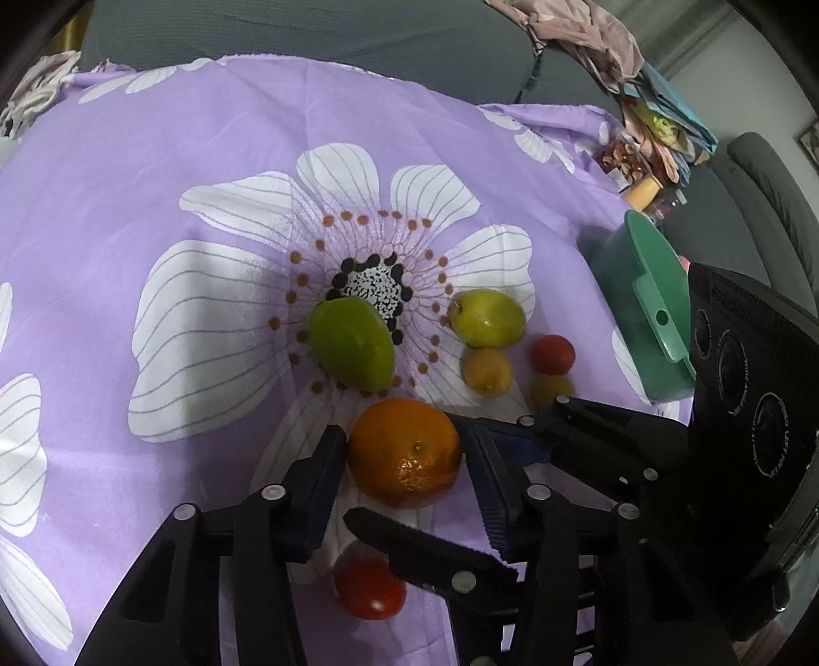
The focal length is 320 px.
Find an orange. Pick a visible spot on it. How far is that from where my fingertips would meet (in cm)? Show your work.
Where the fingertips would meet: pixel (407, 433), depth ≈ 13.1 cm
Orange: pixel (405, 452), depth ≈ 10.1 cm
Ahead = object depth - fingertip depth = 10.1 - 13.1 = -3.0 cm
Right of the fingertips ≈ -0.1 cm
Down from the fingertips ≈ -0.1 cm
Distance = sqrt(ahead^2 + right^2 + down^2) = sqrt((-3.0)^2 + (-0.1)^2 + (-0.1)^2) = 3.0 cm
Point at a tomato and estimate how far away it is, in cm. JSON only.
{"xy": [369, 588], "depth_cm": 9.3}
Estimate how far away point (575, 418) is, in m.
0.126
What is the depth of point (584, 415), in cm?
12.1
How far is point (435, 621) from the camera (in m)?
0.108
